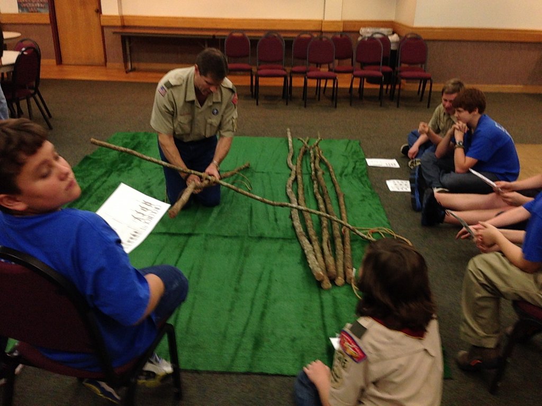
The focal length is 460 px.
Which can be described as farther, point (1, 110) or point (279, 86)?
point (279, 86)

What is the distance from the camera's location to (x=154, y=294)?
1.39 meters

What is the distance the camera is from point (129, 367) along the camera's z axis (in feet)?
4.73

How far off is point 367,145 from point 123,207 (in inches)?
146

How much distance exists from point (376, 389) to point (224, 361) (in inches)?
36.6

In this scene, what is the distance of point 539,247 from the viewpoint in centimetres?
173

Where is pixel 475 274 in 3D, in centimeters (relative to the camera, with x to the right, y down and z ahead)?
(88, 31, 199)

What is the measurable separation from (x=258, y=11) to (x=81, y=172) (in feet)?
18.8

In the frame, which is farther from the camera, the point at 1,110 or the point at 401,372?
the point at 1,110

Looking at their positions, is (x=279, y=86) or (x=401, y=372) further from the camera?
(x=279, y=86)

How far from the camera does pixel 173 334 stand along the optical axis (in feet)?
5.65

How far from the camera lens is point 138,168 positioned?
4160 mm

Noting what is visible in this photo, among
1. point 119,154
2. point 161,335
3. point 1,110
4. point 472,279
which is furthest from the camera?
point 119,154

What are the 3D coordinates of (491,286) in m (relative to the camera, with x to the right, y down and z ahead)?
(0.93, 0.35, 1.93)

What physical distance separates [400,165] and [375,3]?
5.09 m

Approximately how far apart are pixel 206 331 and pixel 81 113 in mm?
4614

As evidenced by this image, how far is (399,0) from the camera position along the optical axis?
821 cm

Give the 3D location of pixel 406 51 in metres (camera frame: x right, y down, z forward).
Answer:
(2.06, -2.31, 7.01)

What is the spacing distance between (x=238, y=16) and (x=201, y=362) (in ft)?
25.2

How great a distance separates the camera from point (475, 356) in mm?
2053

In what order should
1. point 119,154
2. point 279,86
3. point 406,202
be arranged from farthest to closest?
point 279,86
point 119,154
point 406,202

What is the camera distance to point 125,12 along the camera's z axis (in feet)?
28.2

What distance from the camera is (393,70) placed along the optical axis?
703cm
